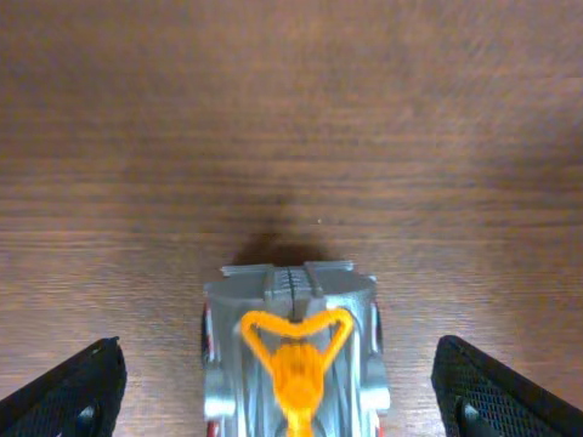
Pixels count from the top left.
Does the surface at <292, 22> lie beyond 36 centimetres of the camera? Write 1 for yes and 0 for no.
0
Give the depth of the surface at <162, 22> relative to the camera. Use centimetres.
Approximately 16.1 centimetres.
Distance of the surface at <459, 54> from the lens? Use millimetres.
Approximately 165 millimetres.
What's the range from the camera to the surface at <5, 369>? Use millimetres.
Approximately 167 millimetres.
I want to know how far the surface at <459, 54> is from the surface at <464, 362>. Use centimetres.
Approximately 13.4 centimetres.
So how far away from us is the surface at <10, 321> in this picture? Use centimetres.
Approximately 16.6 centimetres.
